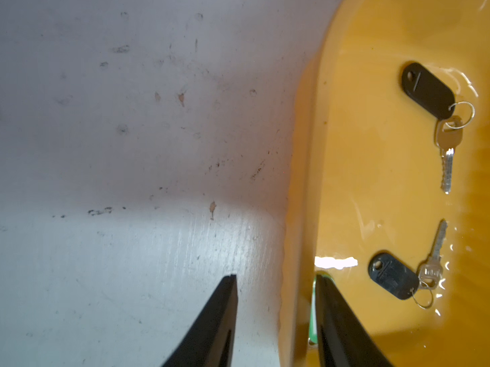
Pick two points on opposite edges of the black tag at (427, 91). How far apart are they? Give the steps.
Physical span ~ 1.9 cm
Edge pixels: (418, 103), (438, 79)
Apparent span = sqrt((438 - 418)**2 + (103 - 79)**2) = 31 px
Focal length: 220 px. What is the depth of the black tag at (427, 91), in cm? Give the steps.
Distance = focal length * physical span / apparent span = 220 * 1.9 / 31 = 13.5 cm
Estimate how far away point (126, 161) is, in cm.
12.2
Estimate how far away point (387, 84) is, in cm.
14.2
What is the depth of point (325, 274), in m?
0.154
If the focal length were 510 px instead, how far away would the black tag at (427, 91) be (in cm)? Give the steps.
Distance = focal length * physical span / apparent span = 510 * 1.9 / 31 = 31.3 cm
